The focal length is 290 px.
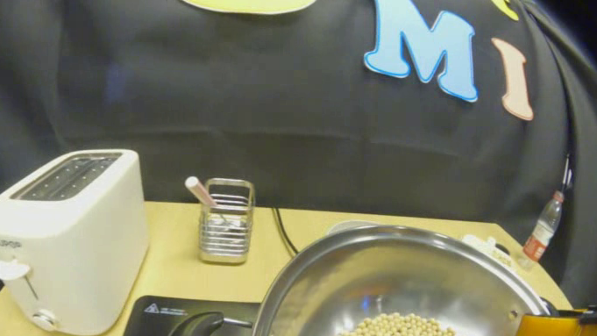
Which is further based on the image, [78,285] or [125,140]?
[125,140]

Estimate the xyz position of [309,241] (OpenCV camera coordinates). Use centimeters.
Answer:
(2.2, 14.8, 49.0)

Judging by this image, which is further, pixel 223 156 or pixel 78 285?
pixel 223 156

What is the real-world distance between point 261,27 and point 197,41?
128 millimetres

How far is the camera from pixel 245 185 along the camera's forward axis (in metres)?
0.446

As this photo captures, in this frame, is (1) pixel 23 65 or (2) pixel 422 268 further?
(1) pixel 23 65

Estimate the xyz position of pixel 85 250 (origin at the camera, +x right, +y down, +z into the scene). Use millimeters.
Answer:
(-178, 73, 176)

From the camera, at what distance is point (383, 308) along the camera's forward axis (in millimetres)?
223

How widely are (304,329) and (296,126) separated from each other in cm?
46.9

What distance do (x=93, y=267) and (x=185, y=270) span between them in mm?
180

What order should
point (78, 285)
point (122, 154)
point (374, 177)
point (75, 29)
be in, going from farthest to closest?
point (374, 177) > point (75, 29) > point (122, 154) > point (78, 285)

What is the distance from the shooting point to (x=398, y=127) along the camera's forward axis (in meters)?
0.642

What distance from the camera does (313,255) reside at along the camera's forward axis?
7.35 inches

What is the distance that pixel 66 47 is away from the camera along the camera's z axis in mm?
385

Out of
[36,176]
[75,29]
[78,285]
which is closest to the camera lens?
[78,285]

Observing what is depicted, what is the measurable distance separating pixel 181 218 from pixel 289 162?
0.861 feet

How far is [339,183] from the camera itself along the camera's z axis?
653mm

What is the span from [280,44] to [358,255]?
477 mm

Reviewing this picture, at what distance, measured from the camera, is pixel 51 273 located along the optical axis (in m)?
0.146

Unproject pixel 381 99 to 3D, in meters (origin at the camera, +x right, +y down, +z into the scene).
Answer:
(0.195, -0.180, 0.609)

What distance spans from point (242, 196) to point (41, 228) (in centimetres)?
32.6

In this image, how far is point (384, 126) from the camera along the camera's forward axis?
63.2cm

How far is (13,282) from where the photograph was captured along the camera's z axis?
130 millimetres
